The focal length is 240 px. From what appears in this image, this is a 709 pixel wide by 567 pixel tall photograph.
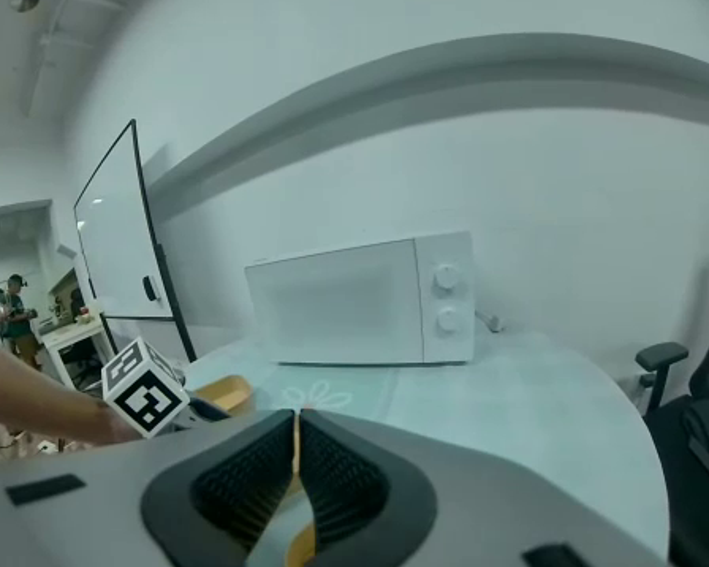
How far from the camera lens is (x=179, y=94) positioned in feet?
2.286

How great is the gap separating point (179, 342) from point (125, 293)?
52.2 centimetres

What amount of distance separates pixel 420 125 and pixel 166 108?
3.486 ft

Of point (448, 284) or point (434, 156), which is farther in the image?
point (434, 156)

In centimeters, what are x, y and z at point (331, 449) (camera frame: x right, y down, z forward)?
(-0.6, 6.1, 7.7)

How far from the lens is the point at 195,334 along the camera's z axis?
1.241 metres

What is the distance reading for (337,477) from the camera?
72 mm

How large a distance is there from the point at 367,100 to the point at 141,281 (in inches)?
46.57

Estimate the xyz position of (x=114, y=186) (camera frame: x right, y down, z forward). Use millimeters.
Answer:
(-1101, -495, 742)

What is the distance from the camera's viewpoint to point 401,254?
42.2 centimetres

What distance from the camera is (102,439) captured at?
14.2 cm

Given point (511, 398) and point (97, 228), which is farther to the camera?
point (97, 228)

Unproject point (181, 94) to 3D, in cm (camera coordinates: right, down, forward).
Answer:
(-68.0, -82.7, 69.3)

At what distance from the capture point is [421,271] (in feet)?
1.383

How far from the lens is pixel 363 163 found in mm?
756

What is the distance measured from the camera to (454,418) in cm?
33.0

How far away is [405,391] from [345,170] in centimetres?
69.1

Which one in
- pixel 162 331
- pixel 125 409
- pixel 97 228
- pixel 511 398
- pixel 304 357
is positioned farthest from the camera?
pixel 162 331

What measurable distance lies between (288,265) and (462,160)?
0.606 metres

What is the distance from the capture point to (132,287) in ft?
2.870

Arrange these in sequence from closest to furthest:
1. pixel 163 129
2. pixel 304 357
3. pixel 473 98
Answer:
pixel 304 357
pixel 473 98
pixel 163 129

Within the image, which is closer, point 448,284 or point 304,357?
point 448,284

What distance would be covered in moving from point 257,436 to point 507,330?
64.2 centimetres
